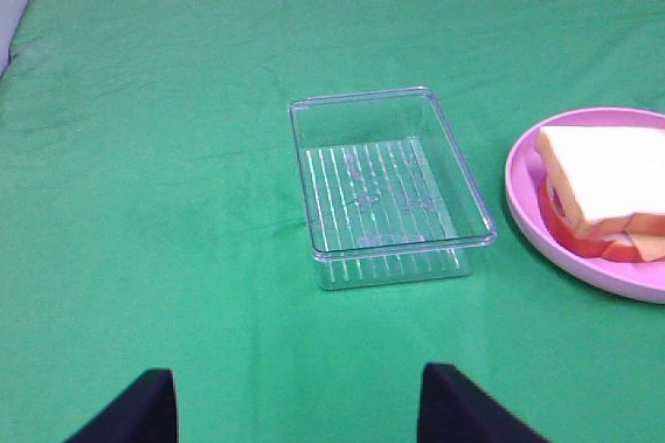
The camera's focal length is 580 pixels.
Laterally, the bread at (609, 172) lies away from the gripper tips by 24.6 centimetres right.
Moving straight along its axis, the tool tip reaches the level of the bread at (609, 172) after 33.4 centimetres.
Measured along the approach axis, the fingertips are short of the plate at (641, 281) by 29.5 centimetres.
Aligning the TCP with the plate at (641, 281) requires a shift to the right.
